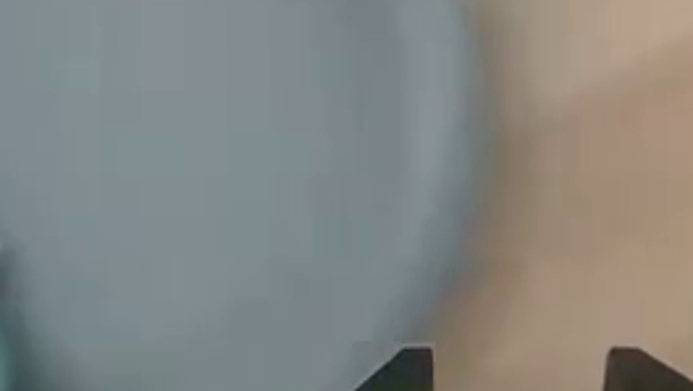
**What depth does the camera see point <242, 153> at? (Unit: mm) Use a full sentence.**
From where the picture was taken, point <242, 153> is about 148mm away.

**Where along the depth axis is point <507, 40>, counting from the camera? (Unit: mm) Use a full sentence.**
Point <507, 40> is at a depth of 138mm.

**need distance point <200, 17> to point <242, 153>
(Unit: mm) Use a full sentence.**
As the crow flies, point <200, 17> to point <242, 153> is 26mm.

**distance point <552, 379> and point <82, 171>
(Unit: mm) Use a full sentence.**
The segment joining point <552, 379> and point <82, 171> has a length of 89mm.

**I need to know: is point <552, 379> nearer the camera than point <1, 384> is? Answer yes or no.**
yes

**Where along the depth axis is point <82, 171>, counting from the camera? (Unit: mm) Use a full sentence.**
The distance from the camera to point <82, 171> is 157mm.

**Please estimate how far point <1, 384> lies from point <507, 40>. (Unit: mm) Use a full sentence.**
In the real scene, point <1, 384> and point <507, 40> are separated by 105mm, point to point.

